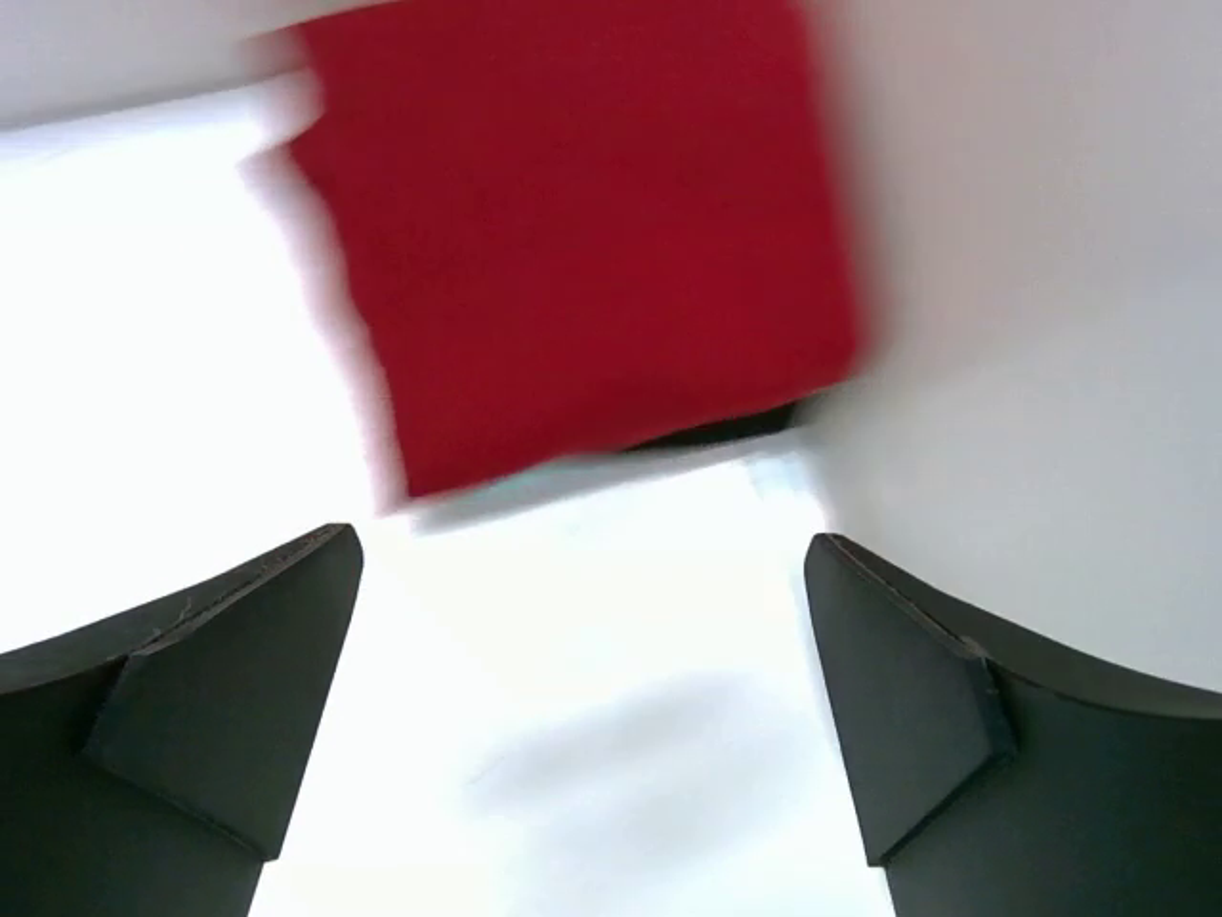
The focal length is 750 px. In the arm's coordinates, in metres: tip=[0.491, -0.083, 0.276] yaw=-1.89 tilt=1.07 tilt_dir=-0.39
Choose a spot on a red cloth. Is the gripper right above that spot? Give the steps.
Red cloth: at (579, 195)
Spot straight below the gripper: (533, 585)
Offset right in the picture ≈ 0.015 m
Offset up in the picture ≈ 0.187 m
Picture right, in the arm's axes = (cos(yaw), sin(yaw)) = (cos(-1.89), sin(-1.89)) = (-0.314, -0.949)
Picture up, in the arm's axes = (-sin(yaw), cos(yaw)) = (0.949, -0.314)
Move = offset right * picture right + offset up * picture up = 0.015 * (-0.314, -0.949) + 0.187 * (0.949, -0.314) = (0.173, -0.073) m
Goal = tip + move = (0.491, -0.083) + (0.173, -0.073) = (0.664, -0.156) m
Distance to move = sqrt(0.173^2 + (-0.073)^2) = 0.188 m
Lined up (within 0.02 m)? 0.188 >= 0.02, so no
